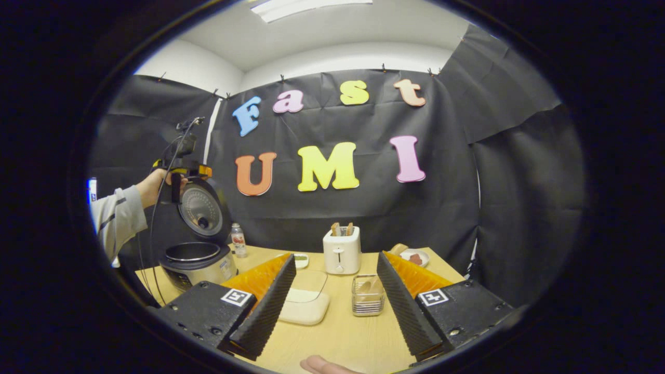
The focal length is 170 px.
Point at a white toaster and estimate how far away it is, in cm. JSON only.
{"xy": [340, 245], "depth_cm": 53.4}
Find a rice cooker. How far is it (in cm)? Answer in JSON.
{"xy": [201, 200], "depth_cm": 41.8}
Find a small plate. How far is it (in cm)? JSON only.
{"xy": [409, 252], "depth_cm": 63.4}
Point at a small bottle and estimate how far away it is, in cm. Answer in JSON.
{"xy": [236, 231], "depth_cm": 67.8}
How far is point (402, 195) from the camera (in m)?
0.850
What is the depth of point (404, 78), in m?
0.920
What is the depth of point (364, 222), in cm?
88.1
